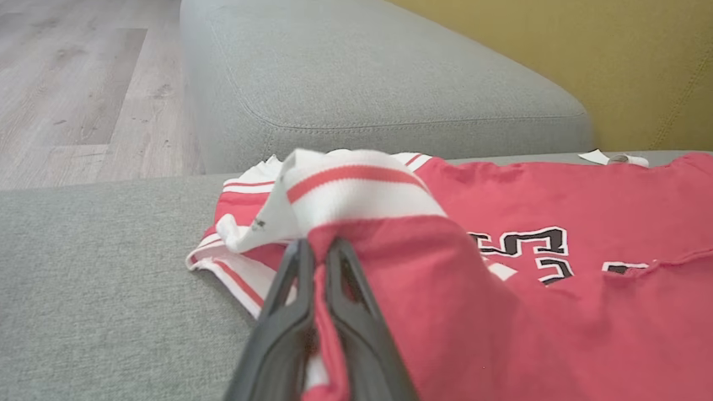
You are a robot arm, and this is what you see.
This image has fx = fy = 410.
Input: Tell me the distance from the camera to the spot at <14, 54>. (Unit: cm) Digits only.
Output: 144.2
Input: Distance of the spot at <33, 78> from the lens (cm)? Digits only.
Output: 127.5
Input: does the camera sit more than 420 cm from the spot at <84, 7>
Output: no
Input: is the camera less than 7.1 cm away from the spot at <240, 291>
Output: no
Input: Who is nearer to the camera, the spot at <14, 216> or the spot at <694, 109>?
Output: spot at <14, 216>
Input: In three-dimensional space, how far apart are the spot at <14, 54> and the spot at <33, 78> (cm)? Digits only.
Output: 31.5
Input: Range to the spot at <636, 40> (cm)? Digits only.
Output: 64.9
